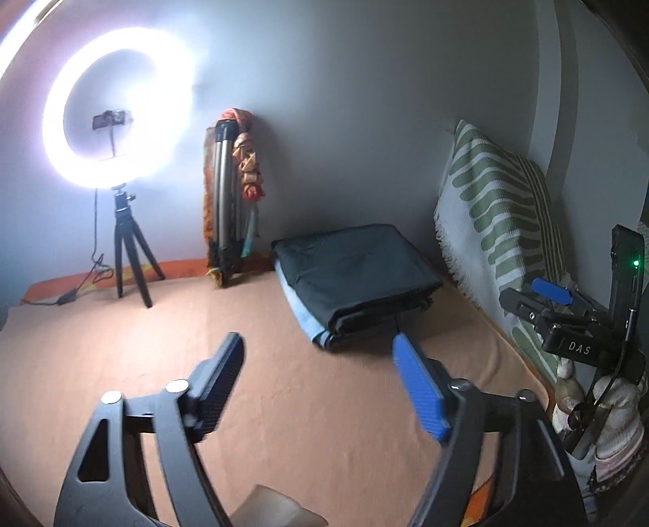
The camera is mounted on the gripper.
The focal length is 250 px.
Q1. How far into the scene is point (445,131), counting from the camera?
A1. 21.8 in.

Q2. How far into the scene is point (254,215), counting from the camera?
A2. 17.8 in.

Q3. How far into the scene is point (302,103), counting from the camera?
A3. 16.3 in.

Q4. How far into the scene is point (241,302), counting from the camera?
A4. 17.0 in.

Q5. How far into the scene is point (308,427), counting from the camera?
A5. 10.4 in.

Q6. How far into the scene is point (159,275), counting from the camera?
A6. 17.0 in.

